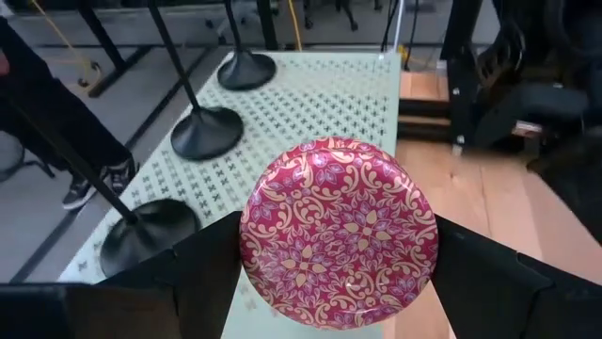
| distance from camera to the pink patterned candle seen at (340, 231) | 8.8 cm |
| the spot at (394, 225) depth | 8.7 cm |
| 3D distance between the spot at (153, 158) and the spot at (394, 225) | 25.0 cm |
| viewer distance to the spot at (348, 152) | 8.4 cm |
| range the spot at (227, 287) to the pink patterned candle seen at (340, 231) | 3.6 cm |
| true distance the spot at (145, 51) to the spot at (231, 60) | 283.3 cm |
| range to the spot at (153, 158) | 27.5 cm |
